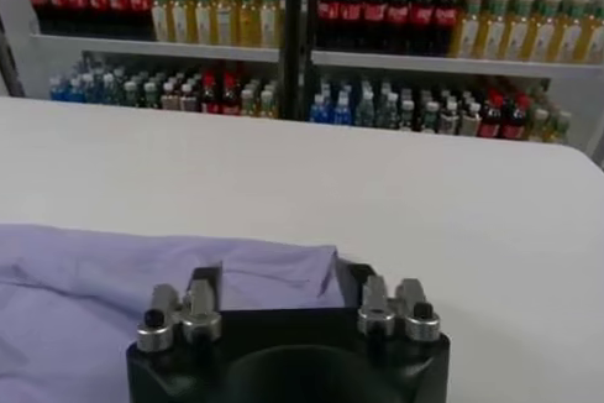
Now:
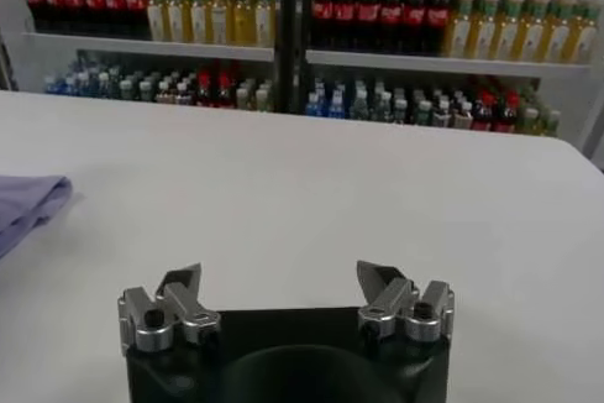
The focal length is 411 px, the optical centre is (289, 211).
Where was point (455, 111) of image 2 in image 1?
[463, 113]
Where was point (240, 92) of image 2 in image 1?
[245, 93]
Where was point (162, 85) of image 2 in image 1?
[167, 87]
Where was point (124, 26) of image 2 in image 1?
[128, 27]
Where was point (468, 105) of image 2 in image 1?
[477, 106]
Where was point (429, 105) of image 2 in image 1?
[436, 106]
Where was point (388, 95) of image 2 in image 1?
[395, 96]
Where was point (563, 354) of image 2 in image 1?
[576, 385]
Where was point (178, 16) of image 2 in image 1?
[182, 17]
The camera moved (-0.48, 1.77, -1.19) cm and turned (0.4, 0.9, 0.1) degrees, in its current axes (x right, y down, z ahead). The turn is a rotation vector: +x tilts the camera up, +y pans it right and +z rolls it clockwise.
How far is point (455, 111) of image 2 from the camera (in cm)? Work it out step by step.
In image 1: (463, 113)
Lens distortion: small
Without the rotation = (463, 113) rotated by (-0.4, -0.9, -0.1) degrees = (455, 116)
Disparity in y = 116 - 111 = 5 px, too small to triangulate
Estimated depth ≈ 137.6 cm
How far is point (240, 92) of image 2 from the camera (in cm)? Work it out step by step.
In image 1: (245, 93)
Lens distortion: small
Without the rotation = (245, 93) rotated by (-0.4, -0.9, -0.1) degrees = (238, 96)
Disparity in y = 96 - 92 = 4 px, too small to triangulate
Estimated depth ≈ 143.1 cm
